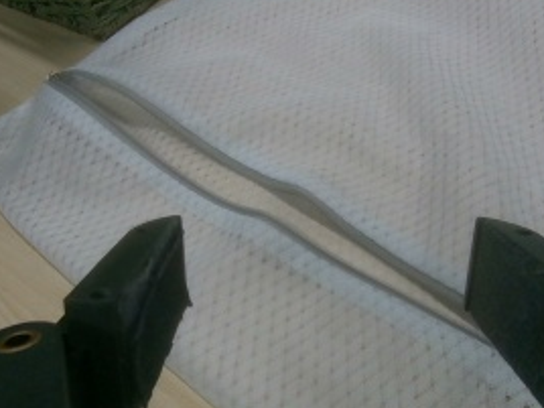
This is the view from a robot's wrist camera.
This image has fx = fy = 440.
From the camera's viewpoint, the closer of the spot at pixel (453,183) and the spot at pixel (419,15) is the spot at pixel (453,183).
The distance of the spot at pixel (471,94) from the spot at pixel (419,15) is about 3 in.
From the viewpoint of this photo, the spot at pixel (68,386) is 2 in away.
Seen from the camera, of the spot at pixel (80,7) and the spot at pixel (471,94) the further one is the spot at pixel (80,7).
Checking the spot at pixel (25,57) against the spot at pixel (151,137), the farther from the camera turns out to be the spot at pixel (25,57).
